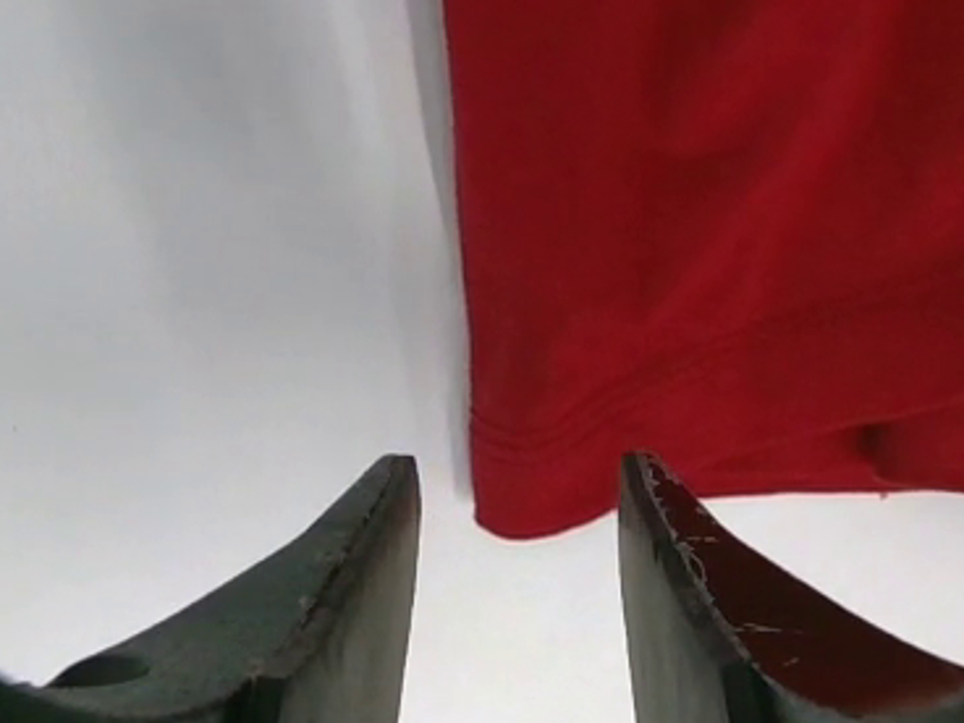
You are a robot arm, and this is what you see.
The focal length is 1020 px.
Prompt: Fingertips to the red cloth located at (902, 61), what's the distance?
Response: 9.6 cm, roughly.

